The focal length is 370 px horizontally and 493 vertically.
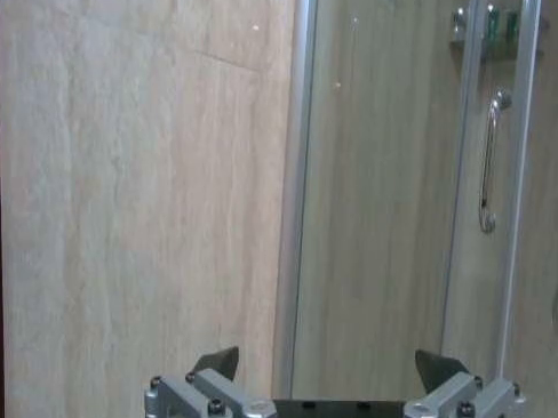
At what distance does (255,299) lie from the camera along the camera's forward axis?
2.597 feet

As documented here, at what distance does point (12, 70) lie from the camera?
54.5 cm

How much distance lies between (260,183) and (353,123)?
0.21 metres

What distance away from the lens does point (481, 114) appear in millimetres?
525

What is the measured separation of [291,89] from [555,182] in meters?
0.87

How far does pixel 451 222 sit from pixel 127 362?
563mm

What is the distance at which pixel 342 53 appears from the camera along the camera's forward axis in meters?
0.74

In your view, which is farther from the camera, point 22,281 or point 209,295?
point 209,295

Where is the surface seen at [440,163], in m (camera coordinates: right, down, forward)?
(0.256, -0.054, 0.571)

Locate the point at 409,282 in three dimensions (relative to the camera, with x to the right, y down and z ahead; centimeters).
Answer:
(22.0, 9.2, 60.4)

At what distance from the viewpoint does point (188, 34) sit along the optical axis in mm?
679

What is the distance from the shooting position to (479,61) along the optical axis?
0.54m

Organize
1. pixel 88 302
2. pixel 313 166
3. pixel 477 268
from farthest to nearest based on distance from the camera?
pixel 313 166 > pixel 88 302 > pixel 477 268

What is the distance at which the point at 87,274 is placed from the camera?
0.61 meters

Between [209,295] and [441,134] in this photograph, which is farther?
[209,295]

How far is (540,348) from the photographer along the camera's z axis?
1.06m

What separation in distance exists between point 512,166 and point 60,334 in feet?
2.32

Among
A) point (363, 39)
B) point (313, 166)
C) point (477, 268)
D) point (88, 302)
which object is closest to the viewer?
point (477, 268)

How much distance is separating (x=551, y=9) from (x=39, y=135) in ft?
4.24

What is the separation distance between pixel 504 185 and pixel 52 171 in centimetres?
66.6

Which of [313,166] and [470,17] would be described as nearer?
[470,17]

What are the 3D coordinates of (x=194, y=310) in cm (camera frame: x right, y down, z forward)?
(-15.7, 14.4, 71.6)

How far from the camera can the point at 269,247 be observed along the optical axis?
0.80 meters
